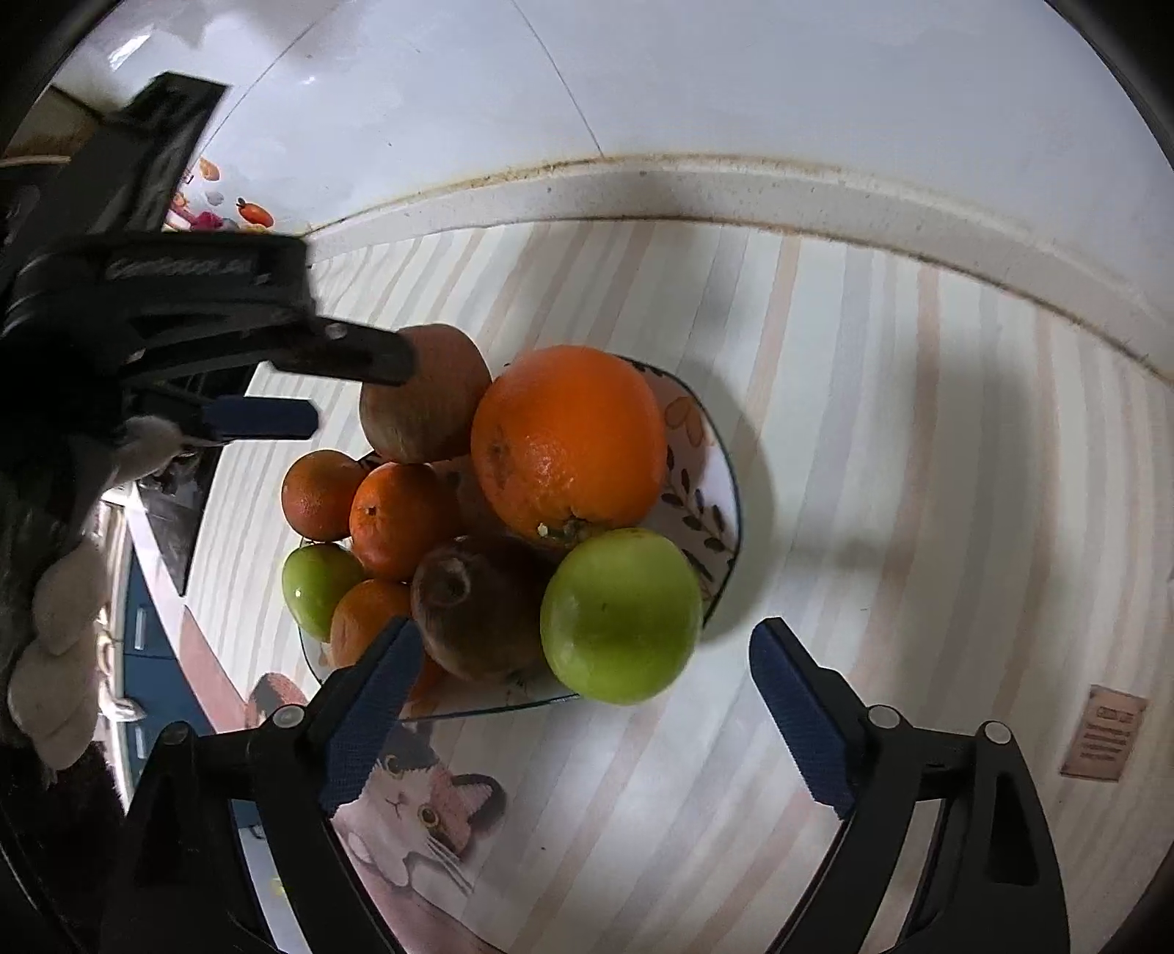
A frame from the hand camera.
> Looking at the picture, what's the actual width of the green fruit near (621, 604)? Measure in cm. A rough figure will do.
I'd say 5 cm.
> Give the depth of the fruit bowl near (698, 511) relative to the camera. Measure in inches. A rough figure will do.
It's 7 in away.
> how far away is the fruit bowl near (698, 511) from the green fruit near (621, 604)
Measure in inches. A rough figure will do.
Just about 3 in.
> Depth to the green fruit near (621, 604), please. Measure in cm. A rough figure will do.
Looks like 13 cm.
